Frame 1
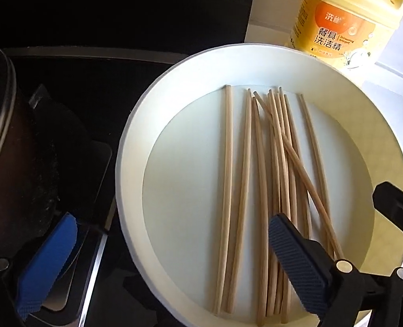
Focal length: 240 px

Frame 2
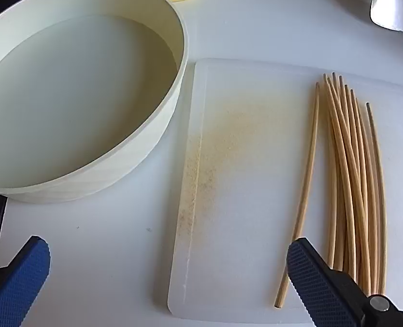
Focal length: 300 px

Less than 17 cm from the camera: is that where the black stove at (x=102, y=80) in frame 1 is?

No

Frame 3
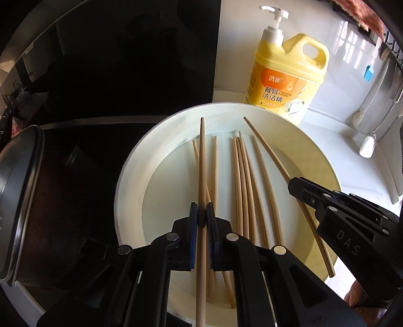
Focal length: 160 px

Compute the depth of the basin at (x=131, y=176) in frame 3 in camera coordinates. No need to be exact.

16 cm

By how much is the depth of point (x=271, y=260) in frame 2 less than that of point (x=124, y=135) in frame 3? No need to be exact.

5 cm

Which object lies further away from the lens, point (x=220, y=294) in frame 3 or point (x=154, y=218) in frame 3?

Point (x=154, y=218) in frame 3

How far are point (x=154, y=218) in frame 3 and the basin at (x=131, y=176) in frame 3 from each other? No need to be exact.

6 cm

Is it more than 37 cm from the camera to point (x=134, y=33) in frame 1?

No

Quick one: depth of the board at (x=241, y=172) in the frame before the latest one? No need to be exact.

27 cm

